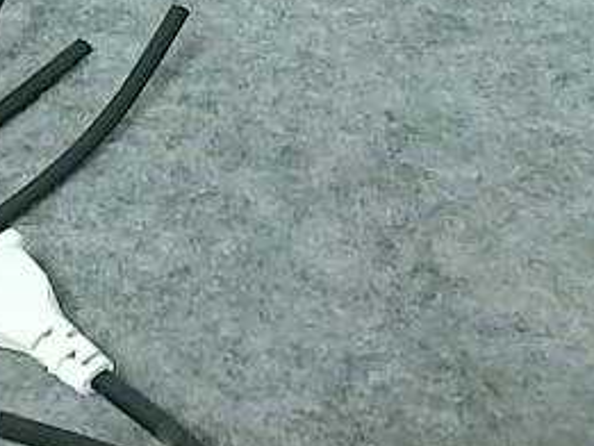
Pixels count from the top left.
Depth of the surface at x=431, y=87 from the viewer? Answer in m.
~0.274 m.
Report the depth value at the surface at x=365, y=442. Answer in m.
~0.203 m.
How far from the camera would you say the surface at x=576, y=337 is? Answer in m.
~0.223 m.
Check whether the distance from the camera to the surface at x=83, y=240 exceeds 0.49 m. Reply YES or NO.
NO.
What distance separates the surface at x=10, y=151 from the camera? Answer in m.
~0.254 m.
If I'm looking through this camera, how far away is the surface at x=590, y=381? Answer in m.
~0.215 m.
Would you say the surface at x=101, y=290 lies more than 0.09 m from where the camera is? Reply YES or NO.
YES.
